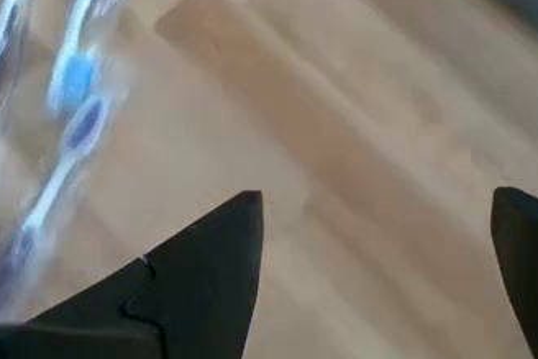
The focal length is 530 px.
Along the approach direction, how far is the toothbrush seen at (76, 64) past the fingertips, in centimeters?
The toothbrush seen at (76, 64): 13.8 centimeters.
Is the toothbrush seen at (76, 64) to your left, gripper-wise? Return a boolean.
true
